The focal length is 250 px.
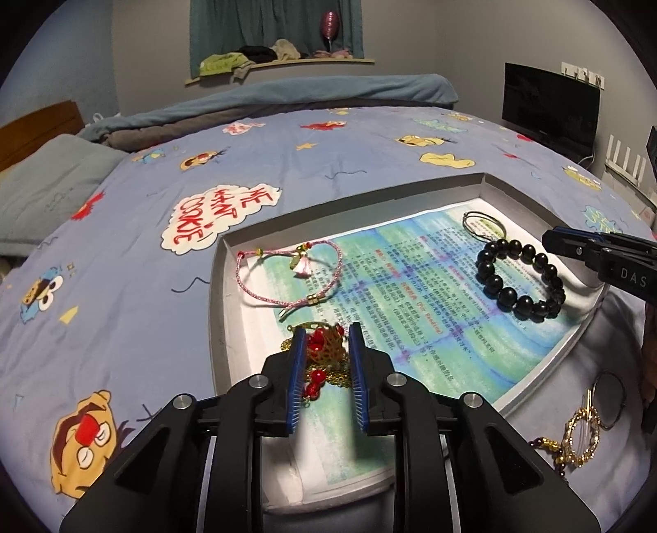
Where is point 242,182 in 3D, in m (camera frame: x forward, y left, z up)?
(0.343, 0.127, 0.130)

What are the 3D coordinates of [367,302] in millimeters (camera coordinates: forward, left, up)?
(167, -26, -21)

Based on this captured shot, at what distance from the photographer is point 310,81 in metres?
0.863

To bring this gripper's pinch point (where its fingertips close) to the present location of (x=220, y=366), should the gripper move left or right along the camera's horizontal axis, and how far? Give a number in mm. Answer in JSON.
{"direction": "left", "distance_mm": 53}

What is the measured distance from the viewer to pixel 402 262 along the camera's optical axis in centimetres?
19.3

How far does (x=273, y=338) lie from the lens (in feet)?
0.499

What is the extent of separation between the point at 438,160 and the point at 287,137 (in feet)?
1.161

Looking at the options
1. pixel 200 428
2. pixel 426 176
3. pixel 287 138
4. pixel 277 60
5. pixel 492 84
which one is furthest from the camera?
pixel 277 60

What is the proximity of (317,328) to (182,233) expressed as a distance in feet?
0.668

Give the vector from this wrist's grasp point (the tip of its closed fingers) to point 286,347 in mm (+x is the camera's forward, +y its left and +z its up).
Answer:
(14, 25, -11)

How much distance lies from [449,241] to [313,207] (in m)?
0.122

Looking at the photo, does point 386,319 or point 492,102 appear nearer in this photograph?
point 386,319

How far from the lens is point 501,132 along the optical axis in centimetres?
61.5

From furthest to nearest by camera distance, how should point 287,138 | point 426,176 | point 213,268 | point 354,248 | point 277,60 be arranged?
point 277,60 → point 287,138 → point 426,176 → point 354,248 → point 213,268

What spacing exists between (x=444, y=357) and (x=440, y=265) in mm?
80

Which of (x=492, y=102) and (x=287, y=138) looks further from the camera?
(x=492, y=102)

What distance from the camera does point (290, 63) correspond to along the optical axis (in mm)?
1556

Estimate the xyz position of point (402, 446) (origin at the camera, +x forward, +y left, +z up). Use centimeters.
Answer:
(5.2, -1.9, -4.6)

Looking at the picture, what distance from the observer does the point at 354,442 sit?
10.1 centimetres

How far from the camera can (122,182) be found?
1.421 ft

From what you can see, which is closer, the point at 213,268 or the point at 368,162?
the point at 213,268

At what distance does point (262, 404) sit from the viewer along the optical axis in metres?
0.069

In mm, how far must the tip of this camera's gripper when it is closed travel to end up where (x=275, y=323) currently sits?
46

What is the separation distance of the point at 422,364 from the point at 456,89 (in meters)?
2.430

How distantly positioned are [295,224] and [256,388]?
15.3 centimetres

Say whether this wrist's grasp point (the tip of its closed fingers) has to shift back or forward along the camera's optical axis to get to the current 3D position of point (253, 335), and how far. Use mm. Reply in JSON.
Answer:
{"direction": "forward", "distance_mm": 24}

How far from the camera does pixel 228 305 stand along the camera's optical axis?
0.157m
